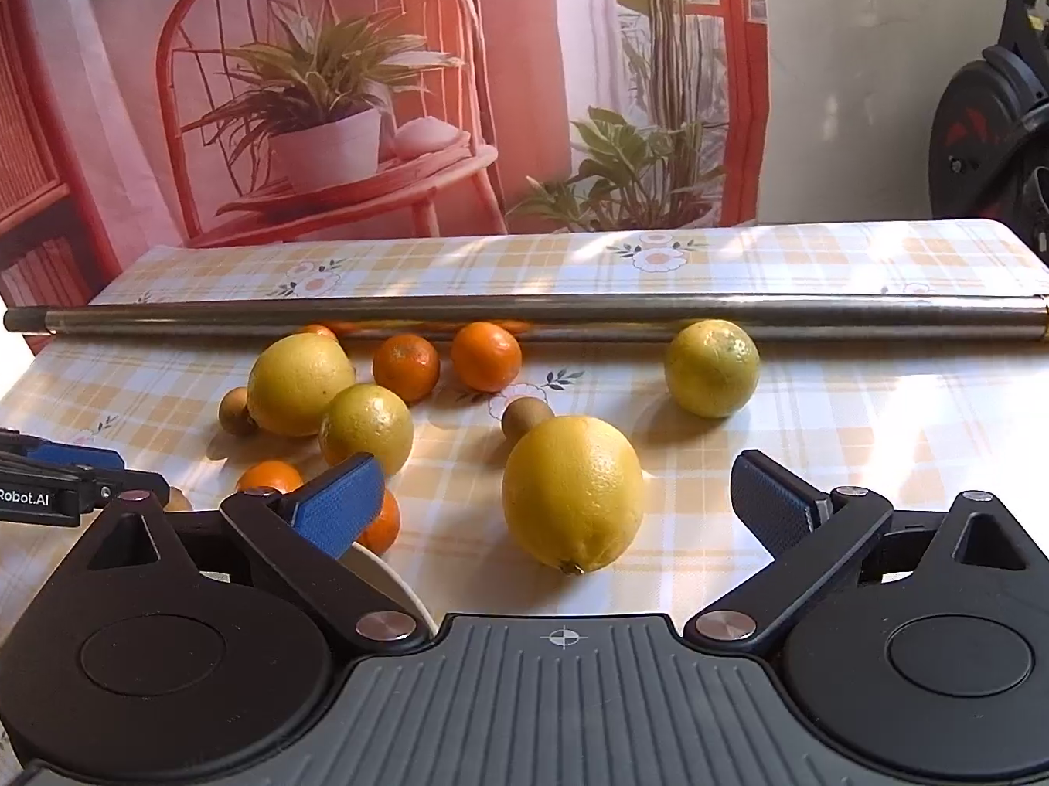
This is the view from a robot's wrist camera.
1. what depth is the big lemon at
A. 85 mm B. 56 mm C. 194 mm D. 128 mm
C
2. I need the width of the big lemon.
A. 7 mm B. 26 mm C. 52 mm D. 13 mm
C
